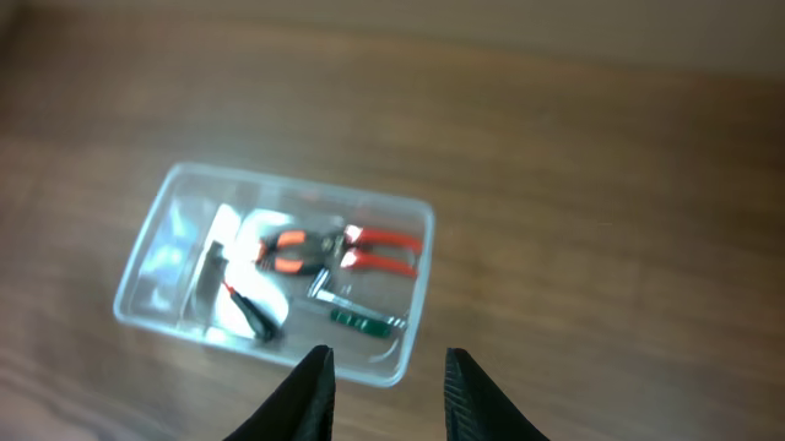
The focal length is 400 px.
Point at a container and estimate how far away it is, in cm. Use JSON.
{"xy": [218, 206], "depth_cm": 53.3}
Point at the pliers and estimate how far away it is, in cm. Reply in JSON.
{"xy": [323, 249], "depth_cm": 49.7}
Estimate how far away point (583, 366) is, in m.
0.43
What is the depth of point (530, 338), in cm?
44.8
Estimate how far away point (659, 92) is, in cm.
53.9
